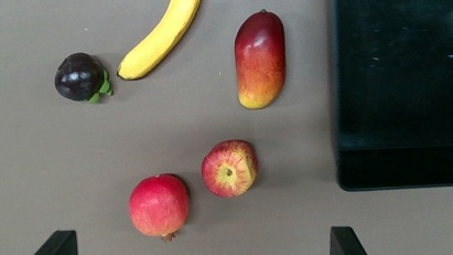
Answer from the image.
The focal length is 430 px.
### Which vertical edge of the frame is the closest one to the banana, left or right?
left

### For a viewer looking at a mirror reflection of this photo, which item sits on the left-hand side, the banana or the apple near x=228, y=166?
the apple

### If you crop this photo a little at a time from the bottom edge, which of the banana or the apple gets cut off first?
the apple

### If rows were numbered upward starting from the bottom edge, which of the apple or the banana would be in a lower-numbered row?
the apple

